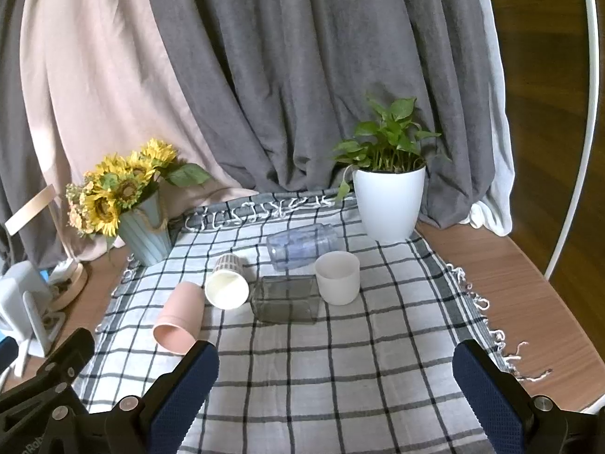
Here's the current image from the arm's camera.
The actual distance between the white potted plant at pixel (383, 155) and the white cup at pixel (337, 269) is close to 24 cm.
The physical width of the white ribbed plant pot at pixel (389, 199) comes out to 12 cm.
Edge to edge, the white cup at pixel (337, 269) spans 6 cm.
